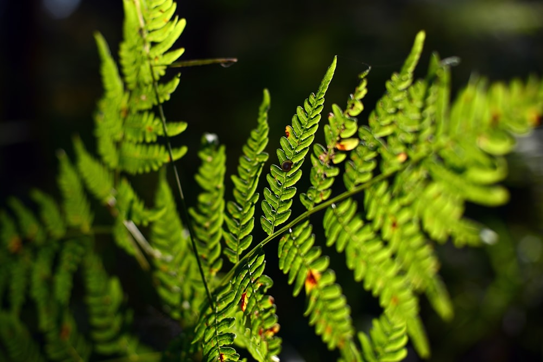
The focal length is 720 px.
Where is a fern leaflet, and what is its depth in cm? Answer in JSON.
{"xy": [292, 157], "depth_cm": 19.9}
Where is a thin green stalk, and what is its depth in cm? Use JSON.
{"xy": [315, 210], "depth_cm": 21.7}
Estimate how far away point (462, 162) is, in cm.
26.6
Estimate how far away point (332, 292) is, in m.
0.225
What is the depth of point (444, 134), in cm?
26.7
